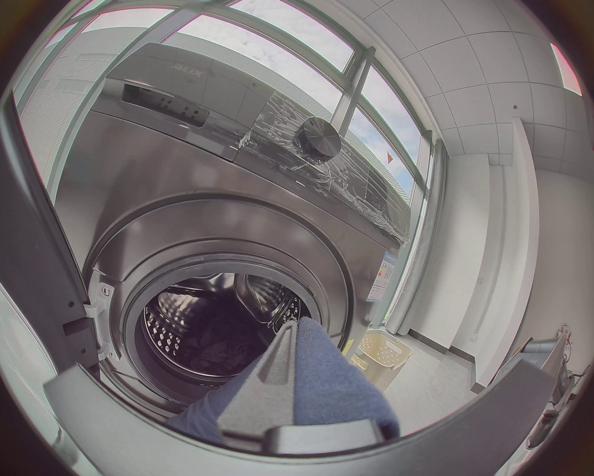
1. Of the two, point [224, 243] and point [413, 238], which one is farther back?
point [413, 238]
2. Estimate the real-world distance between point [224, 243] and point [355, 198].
0.189 metres
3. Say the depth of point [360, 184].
0.233 metres
